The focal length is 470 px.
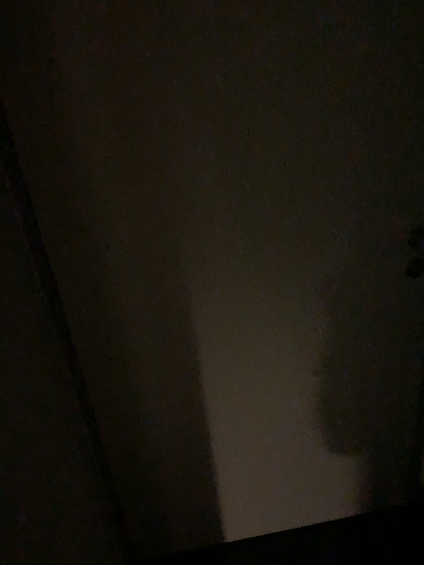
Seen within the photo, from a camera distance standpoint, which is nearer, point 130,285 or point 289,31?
point 289,31

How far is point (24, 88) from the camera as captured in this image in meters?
0.88

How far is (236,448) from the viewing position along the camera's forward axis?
1.39 m

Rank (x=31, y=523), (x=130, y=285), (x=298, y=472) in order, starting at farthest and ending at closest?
1. (x=298, y=472)
2. (x=130, y=285)
3. (x=31, y=523)

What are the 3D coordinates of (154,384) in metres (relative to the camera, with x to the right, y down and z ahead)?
(-0.15, 0.28, 1.24)

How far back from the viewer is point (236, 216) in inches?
41.8

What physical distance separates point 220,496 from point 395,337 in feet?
2.40

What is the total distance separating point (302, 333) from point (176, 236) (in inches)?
17.0

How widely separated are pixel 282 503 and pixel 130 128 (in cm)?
125

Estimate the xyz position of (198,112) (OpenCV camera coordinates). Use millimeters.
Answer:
(-25, -330, 946)

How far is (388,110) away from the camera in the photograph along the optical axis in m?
1.00

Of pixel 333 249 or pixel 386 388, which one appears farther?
pixel 386 388

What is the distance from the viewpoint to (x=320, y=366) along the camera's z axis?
1289mm

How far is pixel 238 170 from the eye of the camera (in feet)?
3.33

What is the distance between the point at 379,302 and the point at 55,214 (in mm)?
819

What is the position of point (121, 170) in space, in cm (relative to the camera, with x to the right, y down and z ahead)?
(-19, -22, 98)

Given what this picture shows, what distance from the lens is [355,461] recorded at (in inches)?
58.9

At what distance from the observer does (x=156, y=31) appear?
34.3 inches

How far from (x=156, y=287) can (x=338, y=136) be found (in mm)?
527

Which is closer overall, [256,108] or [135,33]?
[135,33]

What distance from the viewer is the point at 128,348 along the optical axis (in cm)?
118

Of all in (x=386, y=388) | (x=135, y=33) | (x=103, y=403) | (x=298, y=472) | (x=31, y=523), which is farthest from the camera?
(x=298, y=472)

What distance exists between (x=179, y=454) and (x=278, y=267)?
25.4 inches
